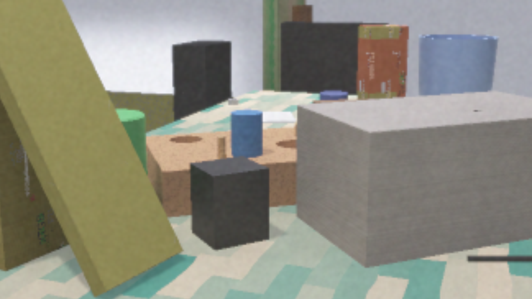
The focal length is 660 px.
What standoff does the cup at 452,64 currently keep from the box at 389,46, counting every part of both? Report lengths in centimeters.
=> 2.0 centimetres
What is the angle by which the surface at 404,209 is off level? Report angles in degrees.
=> 90°
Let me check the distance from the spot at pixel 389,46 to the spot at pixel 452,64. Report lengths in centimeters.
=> 7.5 centimetres
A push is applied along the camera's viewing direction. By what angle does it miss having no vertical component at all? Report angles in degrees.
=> 13°
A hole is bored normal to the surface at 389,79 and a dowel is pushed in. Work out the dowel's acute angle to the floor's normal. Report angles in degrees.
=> 90°
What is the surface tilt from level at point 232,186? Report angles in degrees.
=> 90°
